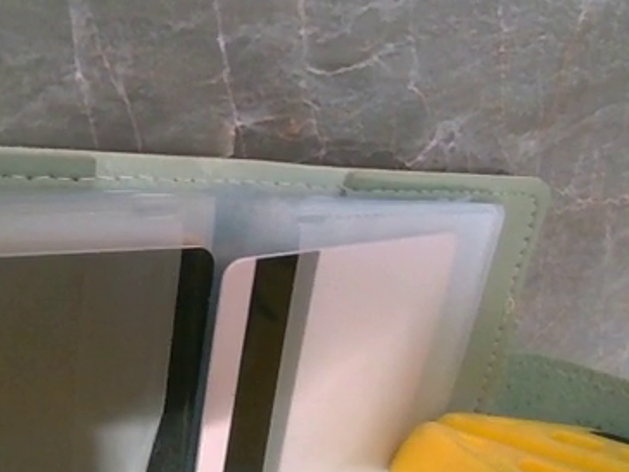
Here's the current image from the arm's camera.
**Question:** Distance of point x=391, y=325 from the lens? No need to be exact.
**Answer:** Depth: 14 cm.

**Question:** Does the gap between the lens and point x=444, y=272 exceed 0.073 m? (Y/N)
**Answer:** Y

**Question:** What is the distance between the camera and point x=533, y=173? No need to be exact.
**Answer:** Its depth is about 16 cm.

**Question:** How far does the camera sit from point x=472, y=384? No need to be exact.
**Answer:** Estimated at 17 cm.

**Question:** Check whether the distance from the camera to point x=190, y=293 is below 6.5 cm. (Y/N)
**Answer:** N

